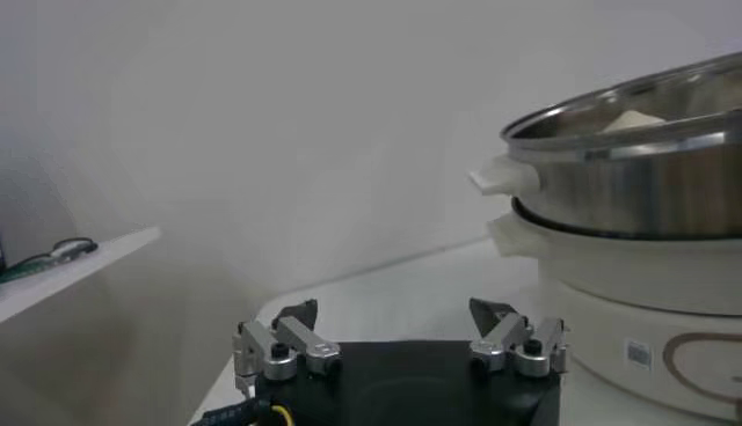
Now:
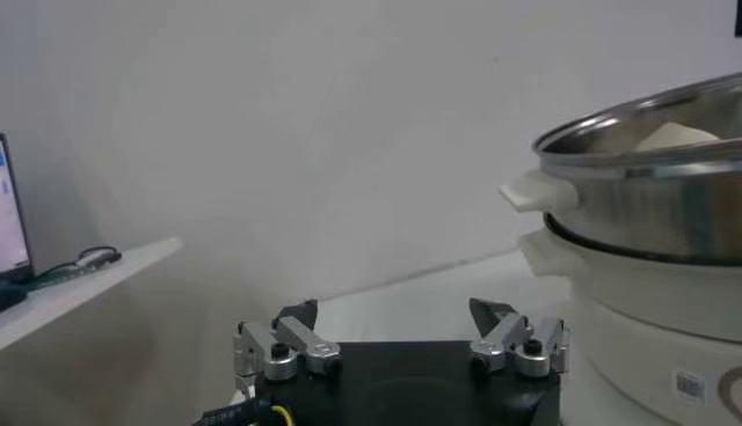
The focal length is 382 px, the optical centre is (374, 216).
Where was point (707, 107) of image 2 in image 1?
[663, 96]
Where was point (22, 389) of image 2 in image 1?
out of view
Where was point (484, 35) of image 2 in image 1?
[459, 25]
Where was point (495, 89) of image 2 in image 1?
[470, 79]
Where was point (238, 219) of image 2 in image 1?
[216, 209]
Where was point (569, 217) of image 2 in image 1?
[533, 199]
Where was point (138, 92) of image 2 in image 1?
[111, 79]
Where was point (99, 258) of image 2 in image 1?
[74, 249]
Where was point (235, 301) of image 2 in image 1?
[216, 291]
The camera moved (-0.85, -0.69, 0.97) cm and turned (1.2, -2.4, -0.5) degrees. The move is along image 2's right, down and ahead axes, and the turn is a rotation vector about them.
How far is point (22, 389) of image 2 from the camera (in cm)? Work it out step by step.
In image 1: out of view, so can't triangulate
Depth ≈ 83.3 cm
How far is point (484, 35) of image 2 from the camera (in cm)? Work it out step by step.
In image 1: (459, 25)
Lens distortion: small
Corrected for the turn = (459, 25) rotated by (-1.2, 2.4, 0.5) degrees = (477, 34)
Disparity in x = 477 - 484 = -7 px, too small to triangulate
Depth ≈ 59.5 cm
